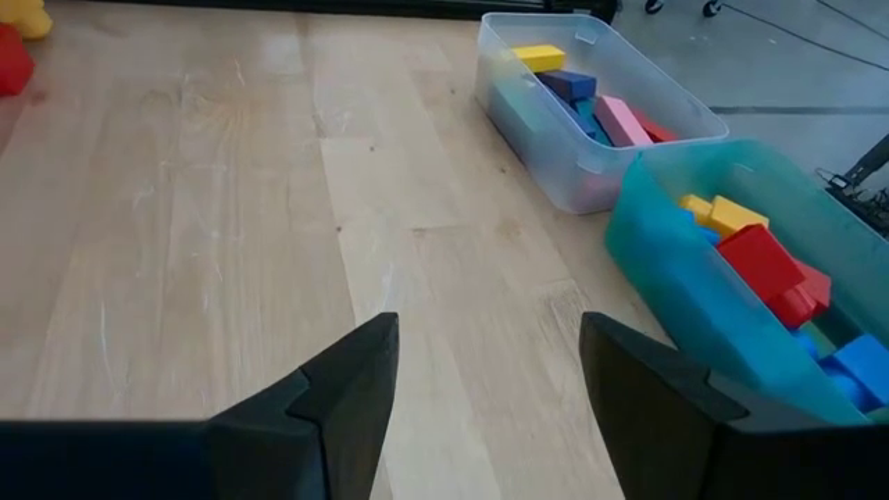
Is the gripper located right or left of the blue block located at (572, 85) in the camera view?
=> left
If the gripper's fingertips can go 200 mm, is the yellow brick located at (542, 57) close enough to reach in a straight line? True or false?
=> false
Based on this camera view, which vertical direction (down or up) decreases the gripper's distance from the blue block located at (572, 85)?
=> up
